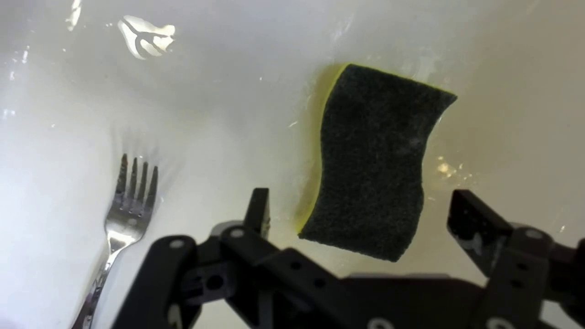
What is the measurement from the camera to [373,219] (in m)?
0.221

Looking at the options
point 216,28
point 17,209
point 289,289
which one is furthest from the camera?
point 17,209

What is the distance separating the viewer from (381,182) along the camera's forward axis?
21.6 centimetres

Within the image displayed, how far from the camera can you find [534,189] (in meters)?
0.239

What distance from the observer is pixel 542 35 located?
0.705 feet

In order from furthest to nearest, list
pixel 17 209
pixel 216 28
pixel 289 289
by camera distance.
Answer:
pixel 17 209
pixel 216 28
pixel 289 289

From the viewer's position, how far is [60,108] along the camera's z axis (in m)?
0.208

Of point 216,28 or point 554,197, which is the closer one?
point 216,28

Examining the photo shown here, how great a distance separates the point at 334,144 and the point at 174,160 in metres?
0.106

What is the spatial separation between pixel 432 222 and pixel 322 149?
0.328 feet

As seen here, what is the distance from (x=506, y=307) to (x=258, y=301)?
63 mm

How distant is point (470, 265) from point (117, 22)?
291mm

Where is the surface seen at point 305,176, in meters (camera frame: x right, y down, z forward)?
(0.007, 0.007, 0.230)

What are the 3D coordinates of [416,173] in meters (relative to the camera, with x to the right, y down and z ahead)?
(0.079, 0.005, 0.218)

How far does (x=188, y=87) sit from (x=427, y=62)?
0.152 m

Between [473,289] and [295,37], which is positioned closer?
[473,289]

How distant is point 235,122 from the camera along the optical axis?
0.715 feet

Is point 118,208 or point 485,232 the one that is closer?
point 485,232

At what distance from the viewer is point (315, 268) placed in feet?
0.297

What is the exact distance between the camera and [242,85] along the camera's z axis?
0.212m

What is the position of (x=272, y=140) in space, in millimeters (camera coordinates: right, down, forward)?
(-15, -17, 222)

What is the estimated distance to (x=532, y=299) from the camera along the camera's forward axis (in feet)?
0.258

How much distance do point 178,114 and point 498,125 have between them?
0.213m
